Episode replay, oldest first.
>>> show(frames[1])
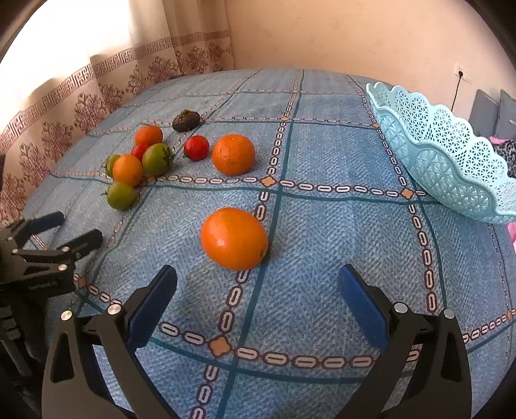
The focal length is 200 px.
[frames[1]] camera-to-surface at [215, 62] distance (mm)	942
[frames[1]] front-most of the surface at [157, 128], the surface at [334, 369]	surface at [334, 369]
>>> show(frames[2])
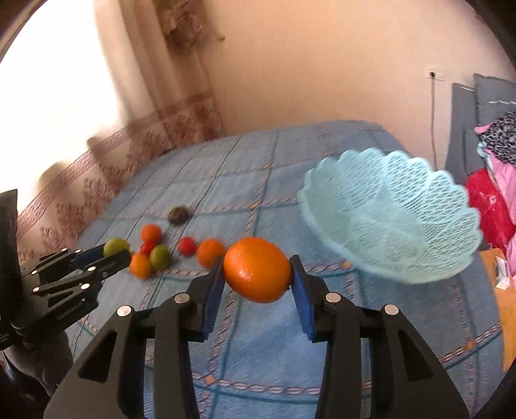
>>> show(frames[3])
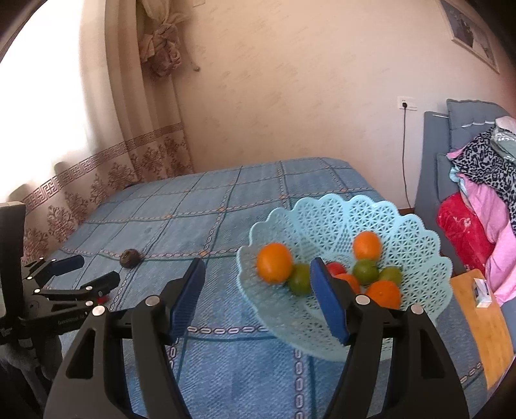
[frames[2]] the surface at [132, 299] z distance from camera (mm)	227
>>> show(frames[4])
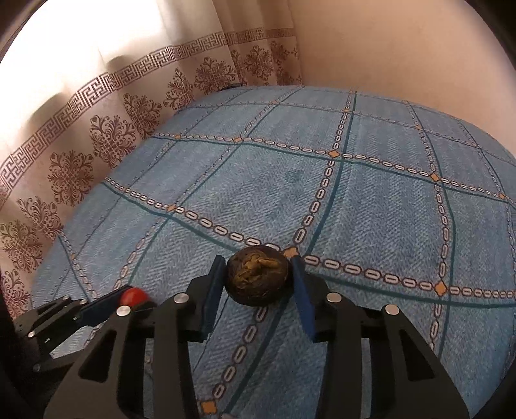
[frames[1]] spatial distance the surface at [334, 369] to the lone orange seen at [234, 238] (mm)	93
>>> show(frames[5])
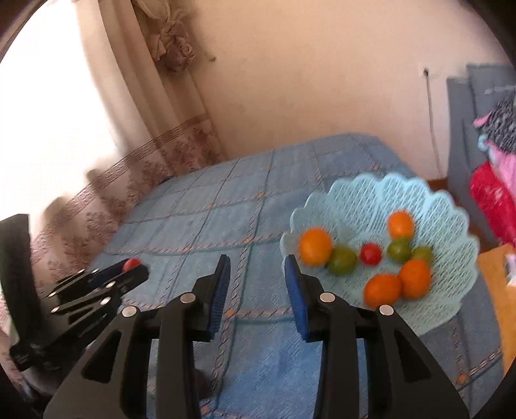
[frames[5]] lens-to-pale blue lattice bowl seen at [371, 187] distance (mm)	242
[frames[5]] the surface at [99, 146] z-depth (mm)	536
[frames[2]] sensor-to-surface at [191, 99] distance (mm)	1078
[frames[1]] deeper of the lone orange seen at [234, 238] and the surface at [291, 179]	surface at [291, 179]
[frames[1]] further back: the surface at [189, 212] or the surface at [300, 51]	surface at [300, 51]
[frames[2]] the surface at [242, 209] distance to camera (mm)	323
